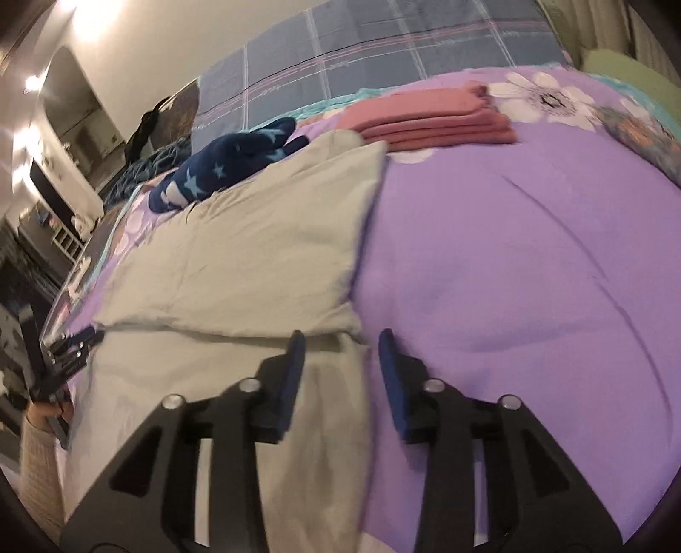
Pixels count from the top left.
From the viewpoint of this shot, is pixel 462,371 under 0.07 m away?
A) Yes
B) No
B
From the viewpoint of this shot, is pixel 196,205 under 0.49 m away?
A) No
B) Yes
B
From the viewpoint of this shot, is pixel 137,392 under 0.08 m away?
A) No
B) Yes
A
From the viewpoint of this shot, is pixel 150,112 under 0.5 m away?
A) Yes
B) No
B
